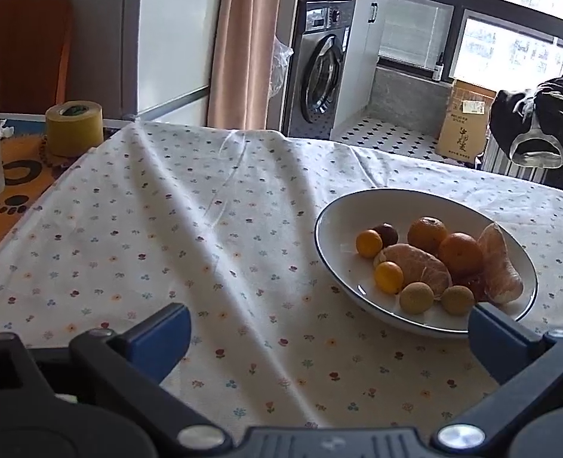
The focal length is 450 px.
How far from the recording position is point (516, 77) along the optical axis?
8.184 ft

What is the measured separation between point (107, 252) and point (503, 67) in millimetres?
2884

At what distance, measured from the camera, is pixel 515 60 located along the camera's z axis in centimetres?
246.0

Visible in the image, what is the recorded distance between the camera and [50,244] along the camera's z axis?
37.4 cm

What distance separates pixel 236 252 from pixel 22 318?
0.659 ft

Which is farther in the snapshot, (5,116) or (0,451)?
(5,116)

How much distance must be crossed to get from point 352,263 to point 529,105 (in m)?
1.124

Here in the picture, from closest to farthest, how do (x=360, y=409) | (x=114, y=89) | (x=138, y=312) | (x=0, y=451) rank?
(x=0, y=451)
(x=360, y=409)
(x=138, y=312)
(x=114, y=89)

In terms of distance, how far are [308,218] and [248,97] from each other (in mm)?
1028

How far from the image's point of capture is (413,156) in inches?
97.54

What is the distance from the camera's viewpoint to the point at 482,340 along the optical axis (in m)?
0.122

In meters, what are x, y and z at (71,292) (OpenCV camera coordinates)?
(-0.172, 0.053, 0.332)

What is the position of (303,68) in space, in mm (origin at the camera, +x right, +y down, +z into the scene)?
(85, -682, 1806)

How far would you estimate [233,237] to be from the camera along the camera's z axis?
1.394 feet

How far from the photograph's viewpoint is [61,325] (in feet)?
0.989

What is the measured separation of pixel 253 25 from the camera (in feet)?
4.142

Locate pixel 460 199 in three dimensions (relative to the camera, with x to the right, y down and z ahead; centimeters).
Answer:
(23.3, -3.8, 54.8)

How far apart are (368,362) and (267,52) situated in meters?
1.249

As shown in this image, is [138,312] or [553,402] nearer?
[553,402]

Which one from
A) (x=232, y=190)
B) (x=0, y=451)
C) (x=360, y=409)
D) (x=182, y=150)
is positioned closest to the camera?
(x=0, y=451)

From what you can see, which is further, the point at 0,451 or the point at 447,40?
the point at 447,40

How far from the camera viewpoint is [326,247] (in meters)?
0.379

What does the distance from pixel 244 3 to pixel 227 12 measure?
0.198ft
